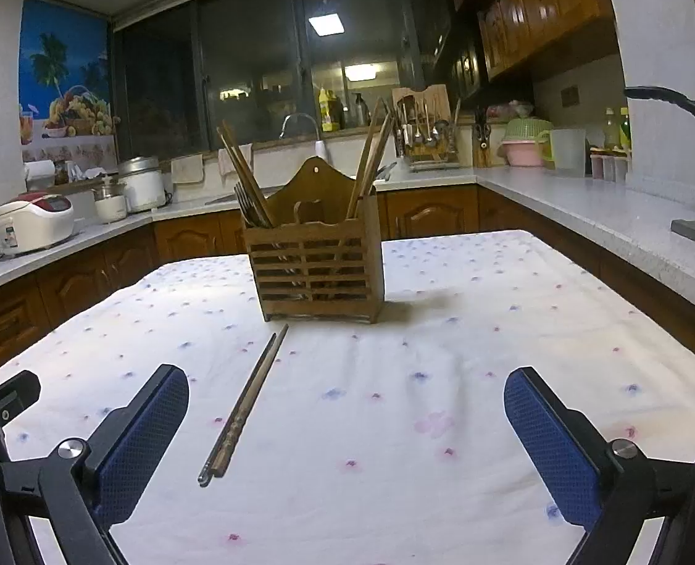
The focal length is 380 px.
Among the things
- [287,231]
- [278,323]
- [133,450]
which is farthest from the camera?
[278,323]

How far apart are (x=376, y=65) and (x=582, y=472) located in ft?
7.083

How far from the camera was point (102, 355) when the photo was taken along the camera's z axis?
38.2cm

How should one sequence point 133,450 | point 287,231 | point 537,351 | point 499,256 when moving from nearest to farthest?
point 133,450 < point 537,351 < point 287,231 < point 499,256

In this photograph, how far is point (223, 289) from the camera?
58.1 cm

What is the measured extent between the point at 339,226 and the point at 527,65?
58.58 inches

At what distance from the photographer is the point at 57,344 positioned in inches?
16.21

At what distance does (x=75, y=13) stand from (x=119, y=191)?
134.7cm

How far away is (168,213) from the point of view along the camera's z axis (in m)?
1.511

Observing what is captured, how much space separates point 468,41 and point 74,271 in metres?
2.192

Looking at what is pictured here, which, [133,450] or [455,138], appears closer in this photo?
[133,450]

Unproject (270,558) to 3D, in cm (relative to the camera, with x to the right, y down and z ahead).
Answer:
(-3.9, 14.1, 15.3)

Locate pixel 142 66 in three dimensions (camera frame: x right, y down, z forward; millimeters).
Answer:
(-1361, -1403, 1949)

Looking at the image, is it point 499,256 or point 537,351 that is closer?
point 537,351

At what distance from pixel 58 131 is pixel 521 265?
226.9 centimetres

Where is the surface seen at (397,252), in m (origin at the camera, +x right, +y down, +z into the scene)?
(0.087, -0.051, 0.655)

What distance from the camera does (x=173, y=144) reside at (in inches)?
82.66

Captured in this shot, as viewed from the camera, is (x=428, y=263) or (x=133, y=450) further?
(x=428, y=263)

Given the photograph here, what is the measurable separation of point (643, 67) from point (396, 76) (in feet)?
4.891

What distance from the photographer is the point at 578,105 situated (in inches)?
50.49

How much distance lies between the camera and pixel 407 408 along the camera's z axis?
10.45 inches

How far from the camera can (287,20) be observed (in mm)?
1800

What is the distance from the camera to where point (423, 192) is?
1369 mm
